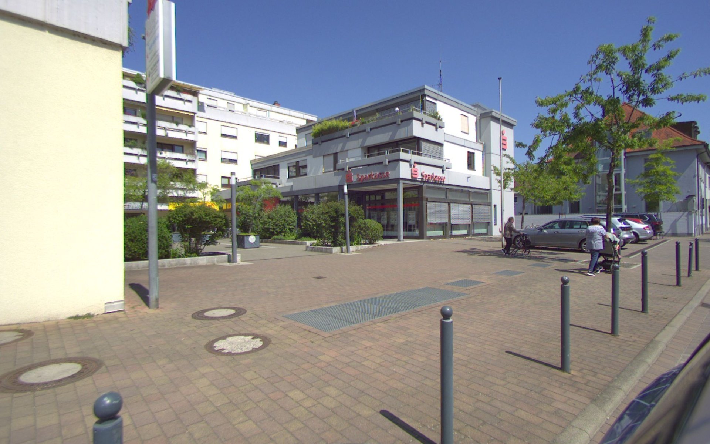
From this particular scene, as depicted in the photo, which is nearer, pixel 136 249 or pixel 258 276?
pixel 258 276

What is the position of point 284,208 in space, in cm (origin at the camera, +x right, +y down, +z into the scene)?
(-475, -67, 2673)

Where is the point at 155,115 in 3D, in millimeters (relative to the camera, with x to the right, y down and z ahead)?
(-3101, -1572, 5851)

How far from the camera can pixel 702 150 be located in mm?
30742

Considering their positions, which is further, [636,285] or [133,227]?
[133,227]

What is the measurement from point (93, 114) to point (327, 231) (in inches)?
487

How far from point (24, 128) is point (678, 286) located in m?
12.4

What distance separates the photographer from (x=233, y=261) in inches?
494

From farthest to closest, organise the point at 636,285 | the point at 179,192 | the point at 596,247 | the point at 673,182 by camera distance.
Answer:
the point at 179,192 > the point at 673,182 > the point at 596,247 > the point at 636,285

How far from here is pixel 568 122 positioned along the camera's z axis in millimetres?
11999

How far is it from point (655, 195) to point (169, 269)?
103ft

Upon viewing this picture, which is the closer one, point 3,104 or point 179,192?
point 3,104

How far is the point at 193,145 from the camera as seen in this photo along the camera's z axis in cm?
3699

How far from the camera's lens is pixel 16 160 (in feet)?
15.7

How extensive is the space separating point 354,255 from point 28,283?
34.8ft

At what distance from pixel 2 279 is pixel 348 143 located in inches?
902

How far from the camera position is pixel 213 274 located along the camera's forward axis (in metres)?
9.40

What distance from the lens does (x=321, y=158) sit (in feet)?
94.3

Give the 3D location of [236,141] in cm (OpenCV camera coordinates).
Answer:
(-1271, -814, 4093)

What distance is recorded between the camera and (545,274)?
31.6 feet

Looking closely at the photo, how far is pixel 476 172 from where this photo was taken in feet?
91.6

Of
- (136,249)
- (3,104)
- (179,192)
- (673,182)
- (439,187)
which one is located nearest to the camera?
(3,104)

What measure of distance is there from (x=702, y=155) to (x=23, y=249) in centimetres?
4244
